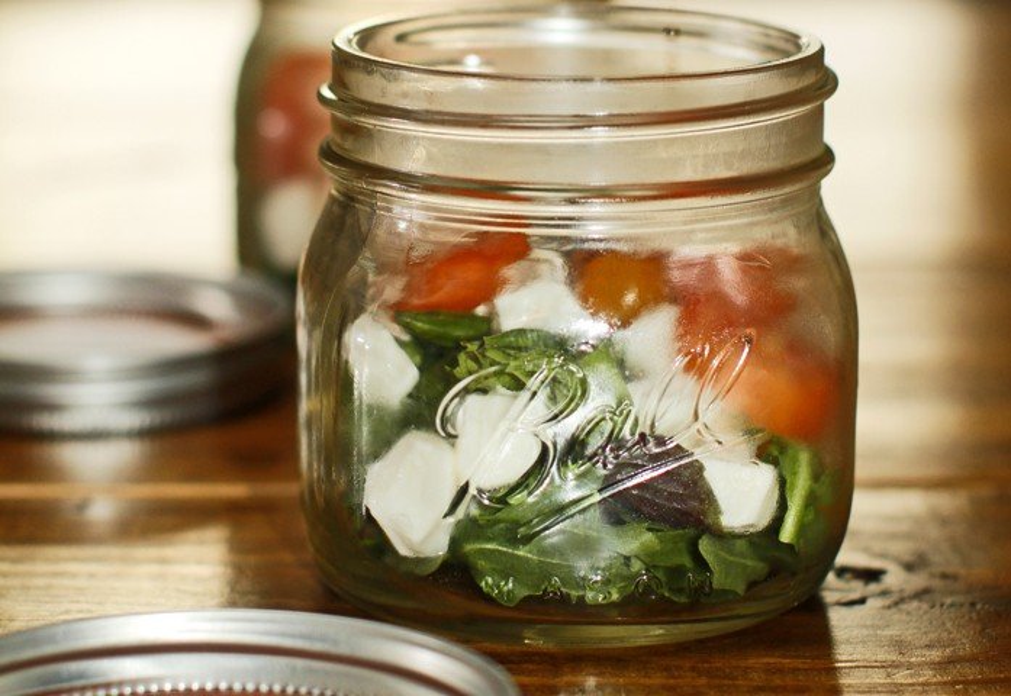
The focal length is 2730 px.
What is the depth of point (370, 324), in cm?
47.3
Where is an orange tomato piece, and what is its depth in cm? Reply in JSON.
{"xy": [461, 274], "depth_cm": 46.4}
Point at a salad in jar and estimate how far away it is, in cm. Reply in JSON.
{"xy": [592, 419], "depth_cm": 45.5}
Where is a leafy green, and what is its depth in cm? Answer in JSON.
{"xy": [551, 563], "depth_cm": 45.6}
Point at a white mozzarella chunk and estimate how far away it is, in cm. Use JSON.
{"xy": [414, 493], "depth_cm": 46.1}
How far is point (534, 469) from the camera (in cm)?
45.7
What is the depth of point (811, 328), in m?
0.476
